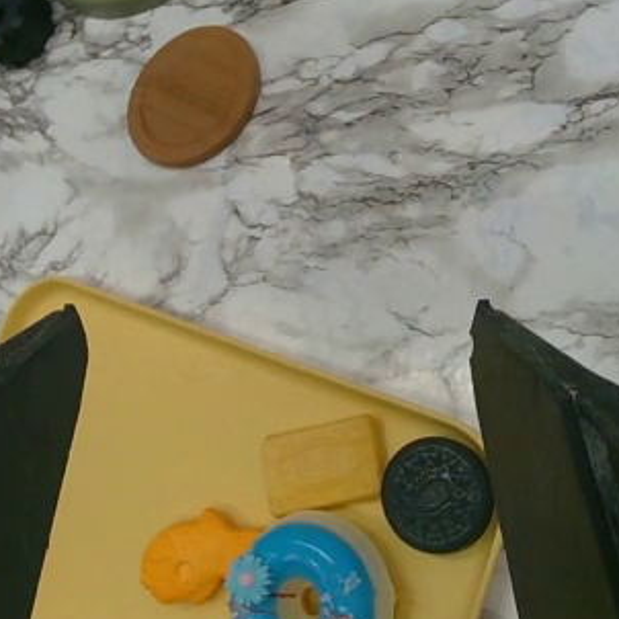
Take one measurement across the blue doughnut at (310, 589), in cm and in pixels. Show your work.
Actual size ≈ 6.5 cm
Opposite edges: (230, 601), (392, 601)
Apparent size = 392 - 230 = 162 px
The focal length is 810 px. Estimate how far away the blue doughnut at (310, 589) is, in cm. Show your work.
Distance = focal length * actual size / apparent size = 810 * 6.5 / 162 = 32.5 cm
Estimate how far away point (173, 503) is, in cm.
39.1
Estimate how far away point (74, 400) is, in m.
0.143
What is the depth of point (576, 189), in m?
0.354
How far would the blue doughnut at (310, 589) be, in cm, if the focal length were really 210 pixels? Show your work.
Distance = focal length * actual size / apparent size = 210 * 6.5 / 162 = 8.4 cm
